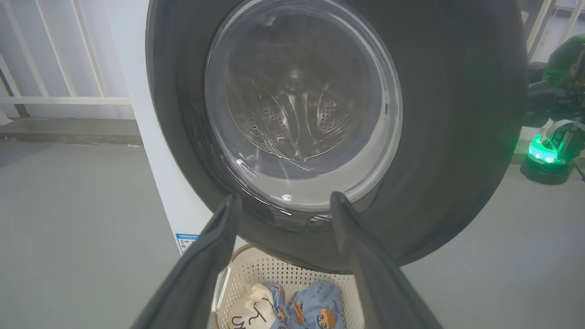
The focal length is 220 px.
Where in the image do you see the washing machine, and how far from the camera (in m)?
(132, 69), 0.361 m

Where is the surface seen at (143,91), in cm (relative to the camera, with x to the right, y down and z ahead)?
(-25.2, -11.5, 37.8)

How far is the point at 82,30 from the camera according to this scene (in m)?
0.993

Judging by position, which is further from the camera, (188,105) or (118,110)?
(118,110)

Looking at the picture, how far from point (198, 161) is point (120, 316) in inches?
16.46

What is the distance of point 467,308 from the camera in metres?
0.530

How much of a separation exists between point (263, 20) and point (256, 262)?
0.507m

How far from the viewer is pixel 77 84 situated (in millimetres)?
1119

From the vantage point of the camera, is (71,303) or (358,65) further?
(71,303)

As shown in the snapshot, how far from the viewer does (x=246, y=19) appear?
13.49 inches

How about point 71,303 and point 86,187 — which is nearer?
point 71,303

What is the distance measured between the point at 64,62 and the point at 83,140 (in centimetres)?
39.8

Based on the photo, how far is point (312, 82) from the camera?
41.6 cm

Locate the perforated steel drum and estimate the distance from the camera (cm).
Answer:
(293,114), 44.9 cm

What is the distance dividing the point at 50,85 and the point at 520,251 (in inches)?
84.89

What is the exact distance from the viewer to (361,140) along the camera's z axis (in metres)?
0.438

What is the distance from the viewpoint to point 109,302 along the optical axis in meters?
0.511

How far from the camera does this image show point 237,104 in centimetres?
42.5

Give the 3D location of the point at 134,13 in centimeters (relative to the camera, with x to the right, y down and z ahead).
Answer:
(-23.2, -21.4, 32.1)
